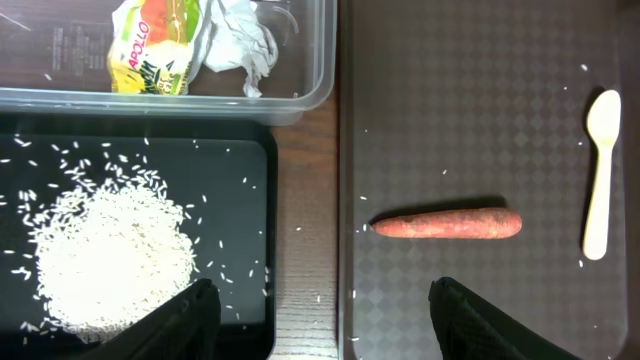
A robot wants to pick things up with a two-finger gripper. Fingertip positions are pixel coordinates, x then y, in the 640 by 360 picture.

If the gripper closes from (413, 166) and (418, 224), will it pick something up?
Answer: No

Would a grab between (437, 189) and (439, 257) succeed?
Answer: Yes

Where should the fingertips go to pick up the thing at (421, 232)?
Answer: [[442, 198], [442, 248]]

